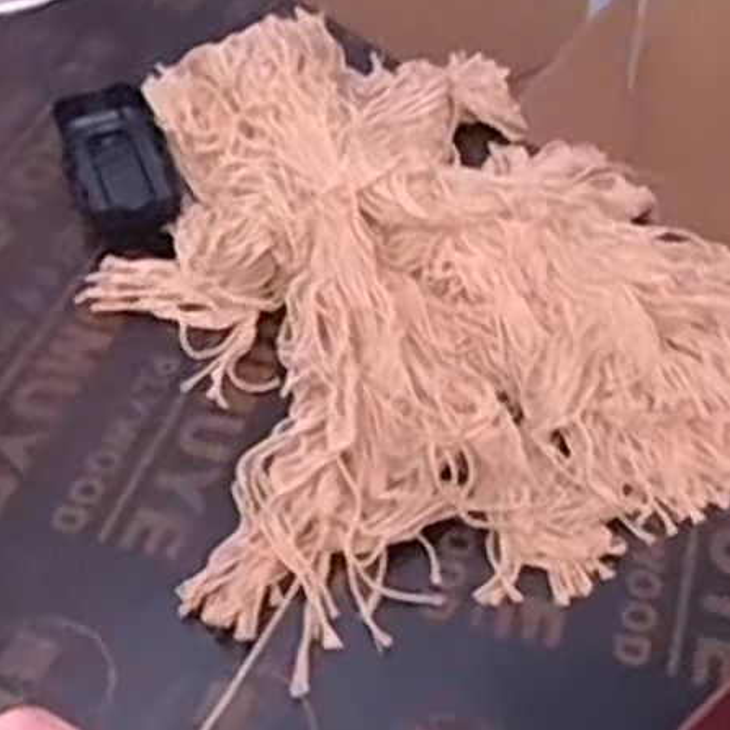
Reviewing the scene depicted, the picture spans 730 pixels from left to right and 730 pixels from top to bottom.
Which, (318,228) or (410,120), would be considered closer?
(318,228)

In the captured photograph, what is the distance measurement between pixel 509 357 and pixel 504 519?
0.086m

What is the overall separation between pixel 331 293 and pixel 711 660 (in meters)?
0.244

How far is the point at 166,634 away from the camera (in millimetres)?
492

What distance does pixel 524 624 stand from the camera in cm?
48.6

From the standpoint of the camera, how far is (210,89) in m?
0.683

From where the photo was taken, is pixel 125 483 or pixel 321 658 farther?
pixel 125 483

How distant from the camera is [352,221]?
1.958 ft

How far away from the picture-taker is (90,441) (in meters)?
0.560

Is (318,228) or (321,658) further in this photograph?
(318,228)

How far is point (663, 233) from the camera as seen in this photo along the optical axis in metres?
0.630

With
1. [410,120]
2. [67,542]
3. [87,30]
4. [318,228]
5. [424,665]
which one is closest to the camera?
[424,665]

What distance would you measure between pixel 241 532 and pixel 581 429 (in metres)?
0.157

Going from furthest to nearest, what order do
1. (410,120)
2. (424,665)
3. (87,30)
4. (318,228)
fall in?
1. (87,30)
2. (410,120)
3. (318,228)
4. (424,665)

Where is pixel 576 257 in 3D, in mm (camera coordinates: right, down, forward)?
(106, -53, 591)

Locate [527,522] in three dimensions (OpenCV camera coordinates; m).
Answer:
(0.070, 0.068, 0.504)

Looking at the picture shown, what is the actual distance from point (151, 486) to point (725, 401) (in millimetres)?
266

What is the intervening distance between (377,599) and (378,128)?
289 mm

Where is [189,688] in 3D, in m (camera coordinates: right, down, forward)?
(-0.069, 0.128, 0.474)

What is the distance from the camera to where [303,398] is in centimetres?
56.0

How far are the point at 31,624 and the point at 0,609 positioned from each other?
0.64 inches

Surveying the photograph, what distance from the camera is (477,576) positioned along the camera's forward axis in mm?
503

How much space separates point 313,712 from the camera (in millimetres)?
464
